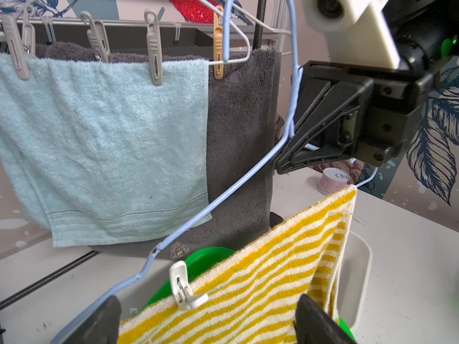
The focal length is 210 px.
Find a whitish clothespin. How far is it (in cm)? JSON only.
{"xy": [188, 301], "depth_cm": 15.8}
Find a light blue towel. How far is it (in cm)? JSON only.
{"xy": [100, 137], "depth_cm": 28.4}
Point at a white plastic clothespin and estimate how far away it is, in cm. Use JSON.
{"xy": [96, 33], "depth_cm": 25.5}
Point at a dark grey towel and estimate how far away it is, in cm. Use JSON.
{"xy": [242, 95], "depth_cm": 30.8}
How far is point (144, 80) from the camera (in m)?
0.26
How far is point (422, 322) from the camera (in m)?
0.38
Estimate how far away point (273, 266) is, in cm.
20.8
